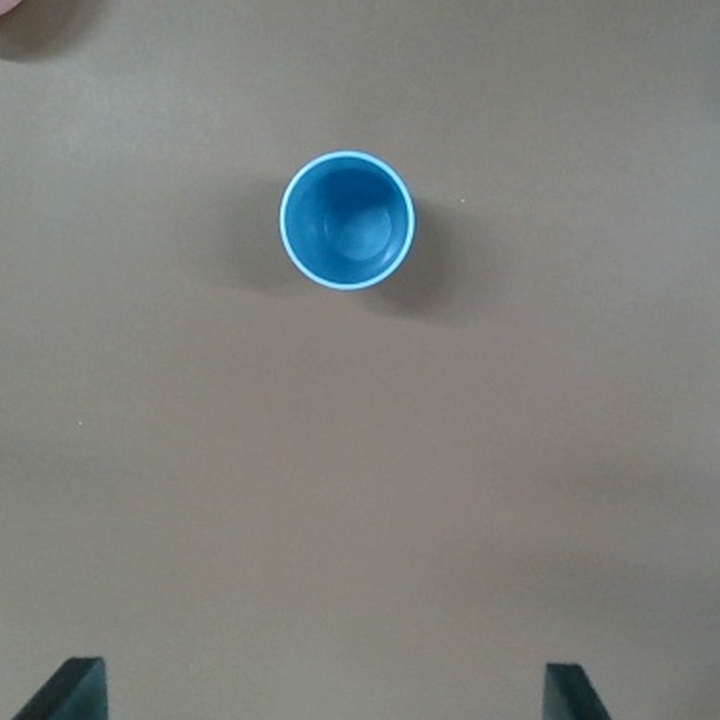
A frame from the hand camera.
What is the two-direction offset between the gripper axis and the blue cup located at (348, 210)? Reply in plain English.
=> Move the gripper 0.009 m left and 0.159 m up.
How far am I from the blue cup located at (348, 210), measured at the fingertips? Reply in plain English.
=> approx 0.420 m
